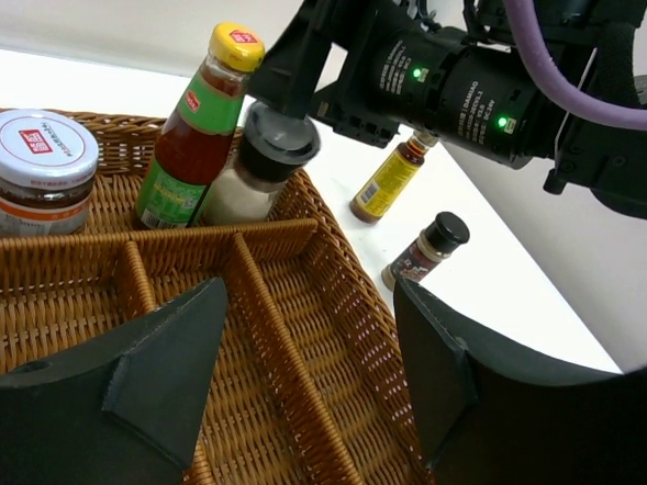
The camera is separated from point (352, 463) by 27.1 centimetres.
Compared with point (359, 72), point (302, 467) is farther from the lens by 4.1 centimetres.
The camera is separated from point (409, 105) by 25.2 centimetres.
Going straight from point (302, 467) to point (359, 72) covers 27.1 centimetres.
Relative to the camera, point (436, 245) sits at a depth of 43.6 centimetres.
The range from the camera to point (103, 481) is 7.3 centimetres.
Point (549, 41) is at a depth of 20.2 centimetres.
